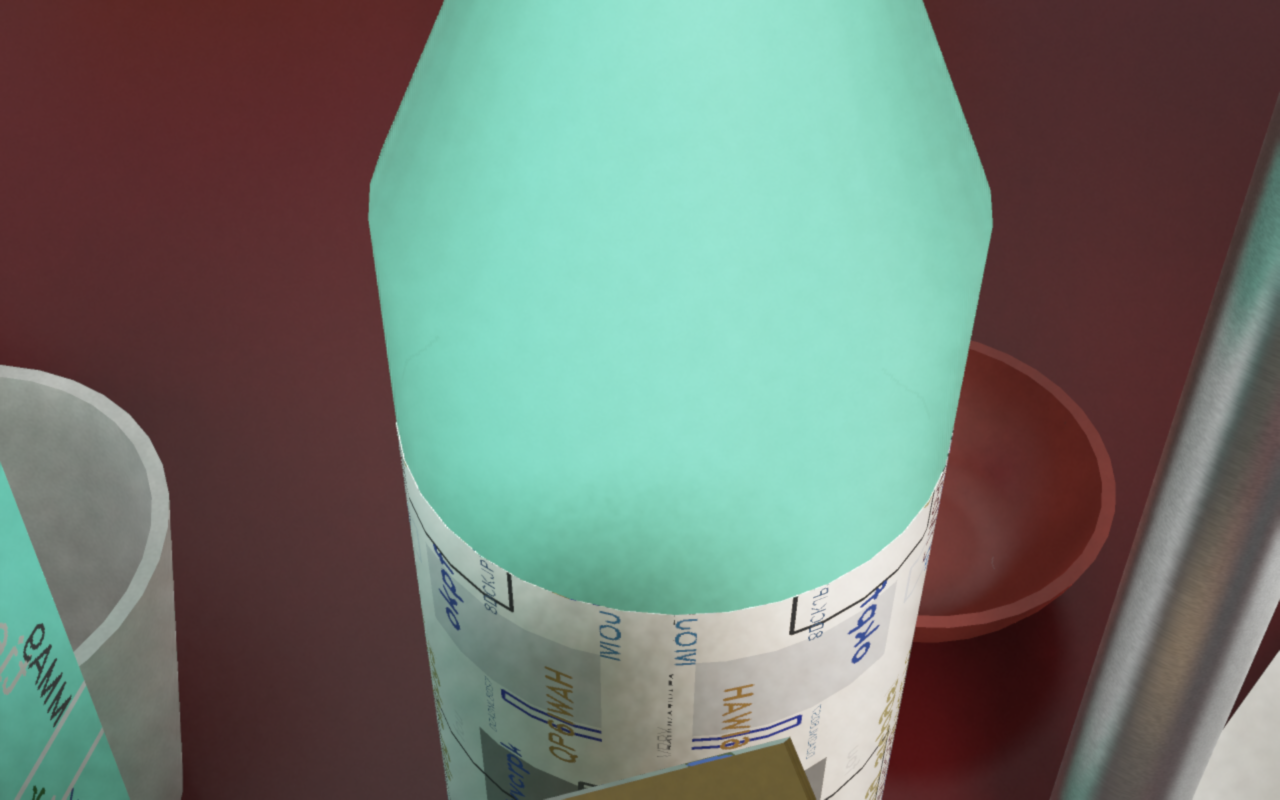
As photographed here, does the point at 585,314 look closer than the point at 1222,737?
Yes

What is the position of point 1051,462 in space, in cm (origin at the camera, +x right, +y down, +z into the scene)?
(9.6, 1.5, 41.0)

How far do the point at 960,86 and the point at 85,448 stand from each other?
31.0cm

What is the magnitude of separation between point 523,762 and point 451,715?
0.71 inches

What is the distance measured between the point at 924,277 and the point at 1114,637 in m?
0.089

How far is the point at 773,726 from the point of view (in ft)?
0.774

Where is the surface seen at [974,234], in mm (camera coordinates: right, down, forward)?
(39, -19, 203)

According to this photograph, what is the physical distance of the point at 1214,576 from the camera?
0.769ft

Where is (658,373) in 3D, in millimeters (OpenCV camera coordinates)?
(2, -3, 187)

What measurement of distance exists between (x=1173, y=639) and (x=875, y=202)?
95mm

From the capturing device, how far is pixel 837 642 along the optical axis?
22.9 centimetres

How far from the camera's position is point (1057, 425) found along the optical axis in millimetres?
409

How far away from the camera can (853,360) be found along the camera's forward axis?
7.51 inches

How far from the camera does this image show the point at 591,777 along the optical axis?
244 mm

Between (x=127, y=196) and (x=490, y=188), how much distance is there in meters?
0.345

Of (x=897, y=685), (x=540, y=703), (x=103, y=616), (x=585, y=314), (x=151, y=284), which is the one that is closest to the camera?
(x=585, y=314)

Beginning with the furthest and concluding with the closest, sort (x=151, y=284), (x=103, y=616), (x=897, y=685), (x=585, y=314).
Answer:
1. (x=151, y=284)
2. (x=103, y=616)
3. (x=897, y=685)
4. (x=585, y=314)

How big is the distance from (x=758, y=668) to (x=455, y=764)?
7.0 centimetres

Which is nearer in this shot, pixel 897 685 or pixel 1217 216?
pixel 897 685

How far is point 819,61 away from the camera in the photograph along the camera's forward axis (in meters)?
0.177

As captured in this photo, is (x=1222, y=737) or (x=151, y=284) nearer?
(x=1222, y=737)

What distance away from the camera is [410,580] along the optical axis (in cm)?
40.7

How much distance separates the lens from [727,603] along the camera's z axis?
213 millimetres
